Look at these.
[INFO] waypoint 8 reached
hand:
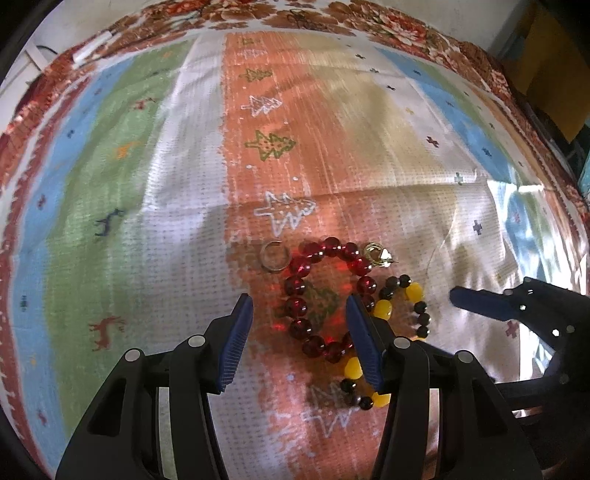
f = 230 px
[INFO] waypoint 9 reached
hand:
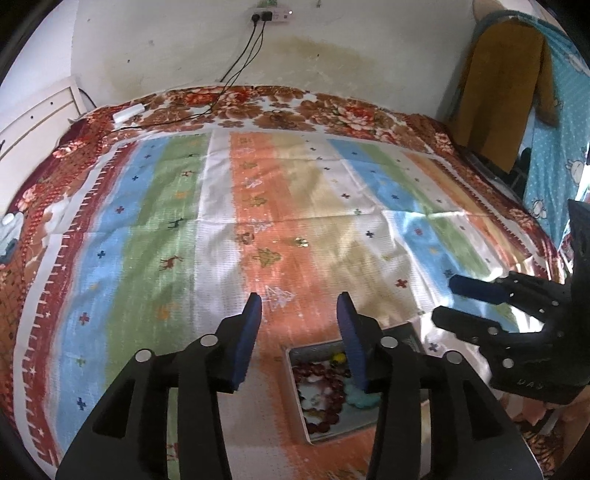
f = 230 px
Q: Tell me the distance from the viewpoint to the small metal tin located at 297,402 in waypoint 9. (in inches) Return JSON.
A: {"answer_in": 6}
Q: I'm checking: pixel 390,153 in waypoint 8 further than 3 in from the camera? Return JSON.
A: {"answer": true}
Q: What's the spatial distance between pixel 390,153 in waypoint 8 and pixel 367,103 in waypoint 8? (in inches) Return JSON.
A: {"answer_in": 3}
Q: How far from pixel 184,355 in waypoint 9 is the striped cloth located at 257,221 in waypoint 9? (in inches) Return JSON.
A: {"answer_in": 13}
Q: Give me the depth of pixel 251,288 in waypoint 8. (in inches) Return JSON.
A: {"answer_in": 5}
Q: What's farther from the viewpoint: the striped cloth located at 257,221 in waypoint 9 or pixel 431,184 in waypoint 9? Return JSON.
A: {"answer": "pixel 431,184 in waypoint 9"}
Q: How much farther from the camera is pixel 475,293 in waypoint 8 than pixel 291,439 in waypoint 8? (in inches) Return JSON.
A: {"answer_in": 1}
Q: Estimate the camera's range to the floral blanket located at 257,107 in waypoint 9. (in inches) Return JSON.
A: {"answer_in": 30}
